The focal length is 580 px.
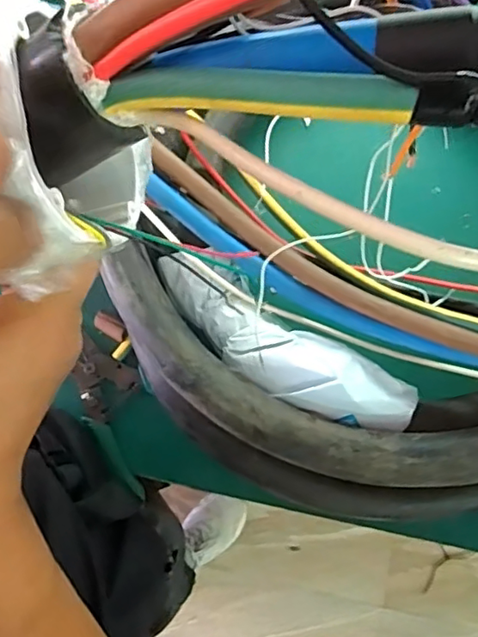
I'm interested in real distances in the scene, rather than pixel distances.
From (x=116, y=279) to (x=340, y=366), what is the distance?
7.19 inches

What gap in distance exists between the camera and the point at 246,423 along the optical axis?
0.418 m

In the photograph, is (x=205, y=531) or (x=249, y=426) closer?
(x=249, y=426)

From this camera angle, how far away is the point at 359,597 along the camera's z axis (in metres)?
1.251

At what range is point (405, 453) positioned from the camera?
1.342 feet

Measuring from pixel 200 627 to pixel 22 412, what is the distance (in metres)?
1.228

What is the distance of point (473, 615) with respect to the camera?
4.102 ft

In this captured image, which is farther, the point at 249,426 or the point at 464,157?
the point at 464,157

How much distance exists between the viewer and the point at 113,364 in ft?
1.701

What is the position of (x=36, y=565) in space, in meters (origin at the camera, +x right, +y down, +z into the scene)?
(-0.081, 0.099, 0.229)

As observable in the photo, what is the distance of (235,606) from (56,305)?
1237 mm

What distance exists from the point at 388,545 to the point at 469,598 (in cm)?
21.9

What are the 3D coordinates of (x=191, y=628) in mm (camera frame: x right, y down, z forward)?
(-105, 685, 1251)

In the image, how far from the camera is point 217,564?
1.287 m

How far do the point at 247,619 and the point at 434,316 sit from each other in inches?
42.59

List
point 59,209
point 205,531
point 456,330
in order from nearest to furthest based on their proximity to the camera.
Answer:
point 59,209, point 456,330, point 205,531

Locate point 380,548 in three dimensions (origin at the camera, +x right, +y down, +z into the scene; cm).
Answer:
(31.5, 51.1, 126.0)

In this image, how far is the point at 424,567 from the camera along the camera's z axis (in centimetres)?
125.5

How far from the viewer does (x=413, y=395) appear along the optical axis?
443mm

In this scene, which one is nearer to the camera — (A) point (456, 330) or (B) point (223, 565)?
(A) point (456, 330)

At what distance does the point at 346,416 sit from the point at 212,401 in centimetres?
10.3

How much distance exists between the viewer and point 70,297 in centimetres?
22.0

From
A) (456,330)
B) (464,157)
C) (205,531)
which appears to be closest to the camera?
(456,330)
